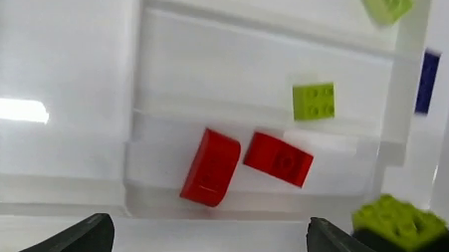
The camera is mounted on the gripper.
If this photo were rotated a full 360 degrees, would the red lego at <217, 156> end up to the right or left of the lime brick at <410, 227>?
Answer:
left
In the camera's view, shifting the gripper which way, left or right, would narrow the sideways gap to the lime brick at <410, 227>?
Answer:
right
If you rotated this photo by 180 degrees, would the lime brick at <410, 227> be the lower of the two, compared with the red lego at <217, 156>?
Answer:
no
